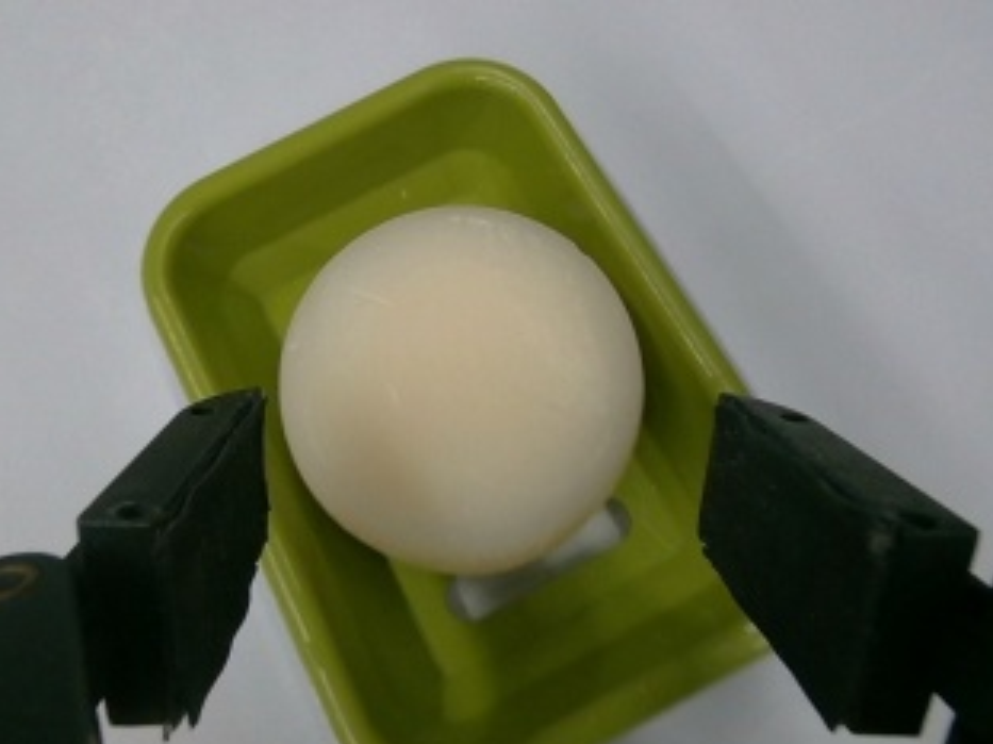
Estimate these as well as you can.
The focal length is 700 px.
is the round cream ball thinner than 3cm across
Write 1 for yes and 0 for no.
0
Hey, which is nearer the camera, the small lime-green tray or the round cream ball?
round cream ball
